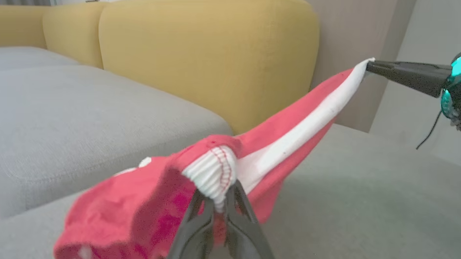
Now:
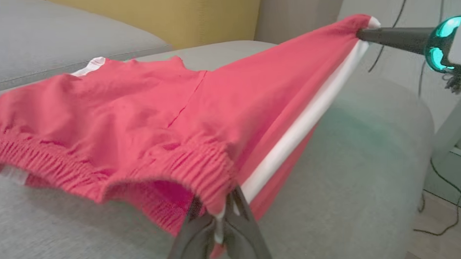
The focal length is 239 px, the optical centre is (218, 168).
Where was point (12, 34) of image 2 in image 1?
[87, 114]
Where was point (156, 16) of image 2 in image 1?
[211, 93]
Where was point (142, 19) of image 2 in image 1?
[197, 94]
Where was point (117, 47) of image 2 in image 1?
[184, 129]
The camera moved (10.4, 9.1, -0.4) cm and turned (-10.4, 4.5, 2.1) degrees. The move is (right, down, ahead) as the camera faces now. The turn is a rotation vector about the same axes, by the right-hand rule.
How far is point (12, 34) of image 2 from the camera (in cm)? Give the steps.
Same point in image 1: (87, 114)
Lens distortion: too large to triangulate
Depth by eye ≈ 54.0 cm
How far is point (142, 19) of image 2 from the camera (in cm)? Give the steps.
Same point in image 1: (197, 94)
Lens distortion: small
Corrected for the turn = (197, 94) rotated by (10.4, -4.5, -2.1) degrees = (172, 43)
Disparity in x = 172 - 142 = 30 px
Pixels from centre = 172 - 218 = -46 px
Depth = (focal length × move right - pixels from centre × move ahead) / disparity = (239 × 10.4 - (-46) × (-0.4)) / 30 = (2485.6 - 18.4) / 30 = 2467.2 / 30 = 82.2 cm
